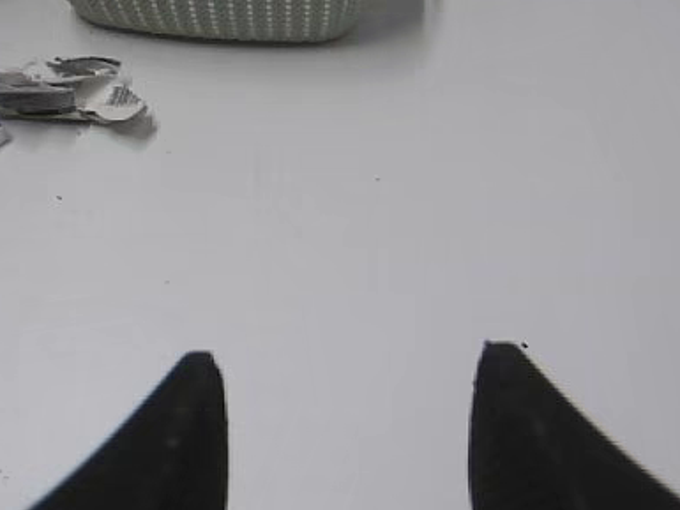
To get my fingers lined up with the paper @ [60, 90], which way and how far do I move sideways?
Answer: 14.4 centimeters to the left, approximately.
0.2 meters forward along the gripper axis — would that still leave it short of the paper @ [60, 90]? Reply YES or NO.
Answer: YES
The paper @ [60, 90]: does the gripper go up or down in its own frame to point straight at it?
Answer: Move the gripper down.
